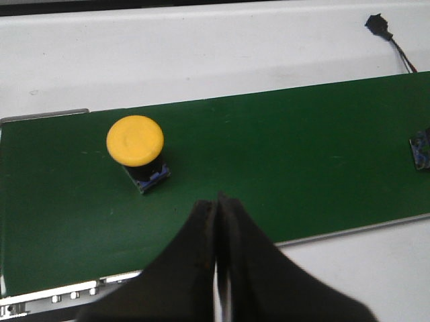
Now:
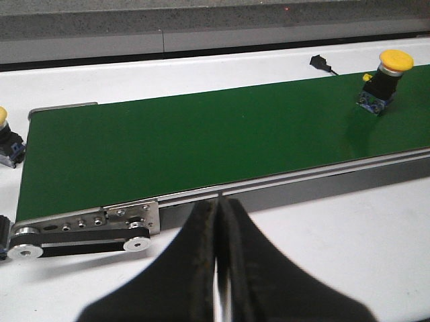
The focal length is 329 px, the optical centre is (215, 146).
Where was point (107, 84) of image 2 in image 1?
[102, 48]
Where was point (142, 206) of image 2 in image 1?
hidden
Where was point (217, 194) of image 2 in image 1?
hidden
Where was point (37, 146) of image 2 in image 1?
[15, 183]
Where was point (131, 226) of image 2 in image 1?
hidden
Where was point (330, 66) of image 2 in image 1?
[391, 34]
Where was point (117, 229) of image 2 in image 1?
hidden
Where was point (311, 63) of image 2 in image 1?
[367, 24]
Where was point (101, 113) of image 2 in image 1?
[92, 127]
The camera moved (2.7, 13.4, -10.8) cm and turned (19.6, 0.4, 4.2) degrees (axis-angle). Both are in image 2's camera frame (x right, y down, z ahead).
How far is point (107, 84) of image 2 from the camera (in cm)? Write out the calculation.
Match in image 1: (102, 48)
Lens distortion: small
With the camera's turn undone = (102, 48) rotated by (-19.6, -0.4, -4.2) degrees = (101, 171)
Disparity in y = 171 − 84 = 87 px
Pixels from centre = 171 − 146 = 25 px
Depth = (focal length × move down − pixels from centre × move ahead) ÷ disparity = (329 × 13.4 − 25 × (-10.8)) ÷ 87 = (4408.6 − (-270)) ÷ 87 = 4678.6 ÷ 87 = 53.8 cm
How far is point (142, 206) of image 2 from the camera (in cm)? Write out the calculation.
Match in image 1: hidden, so can't triangulate
Depth ≈ 32.6 cm
